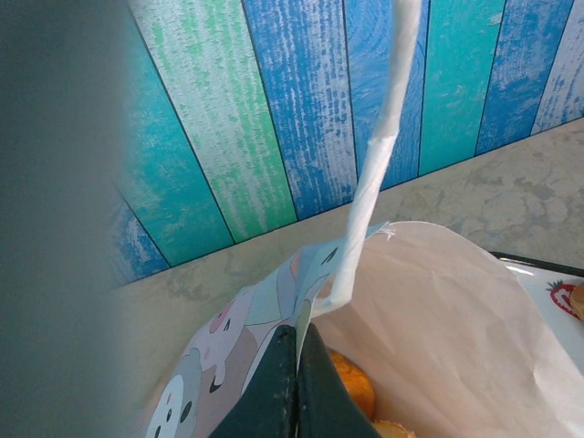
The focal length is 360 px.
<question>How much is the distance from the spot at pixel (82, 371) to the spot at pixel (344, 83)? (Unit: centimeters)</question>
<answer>Straight-line distance, the spot at pixel (82, 371) to the spot at pixel (344, 83): 43 centimeters.</answer>
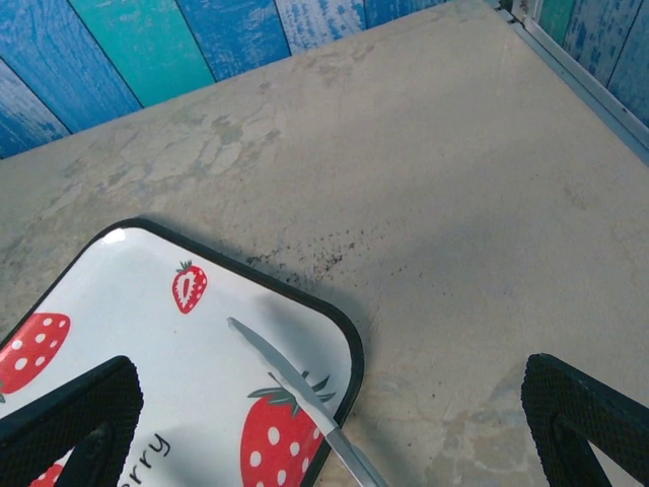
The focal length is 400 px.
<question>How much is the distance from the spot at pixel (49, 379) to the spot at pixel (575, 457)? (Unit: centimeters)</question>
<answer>Straight-line distance, the spot at pixel (49, 379) to the spot at pixel (575, 457): 35 centimeters.</answer>
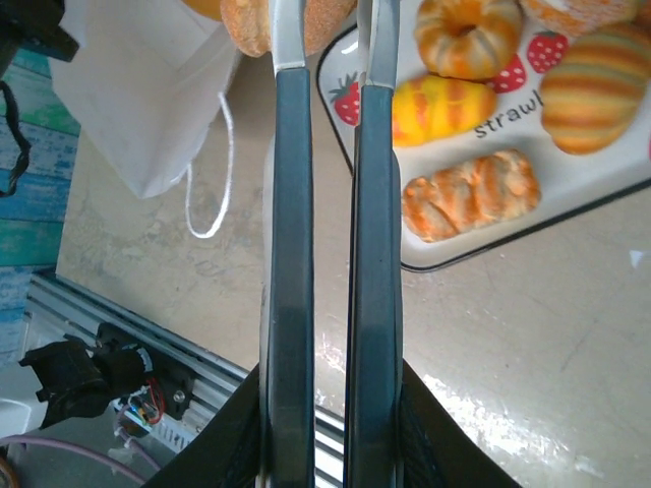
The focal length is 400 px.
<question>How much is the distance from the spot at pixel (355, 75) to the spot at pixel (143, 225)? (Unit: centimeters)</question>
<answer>Straight-line distance, the spot at pixel (355, 75) to the spot at pixel (143, 225): 37 centimeters.</answer>
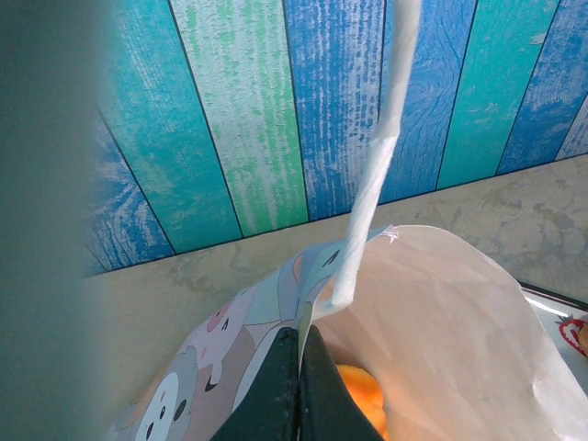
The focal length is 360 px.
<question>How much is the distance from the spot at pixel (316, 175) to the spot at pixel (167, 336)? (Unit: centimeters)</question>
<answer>Straight-line distance, the spot at pixel (316, 175) to the spot at pixel (167, 336): 26 centimeters.</answer>
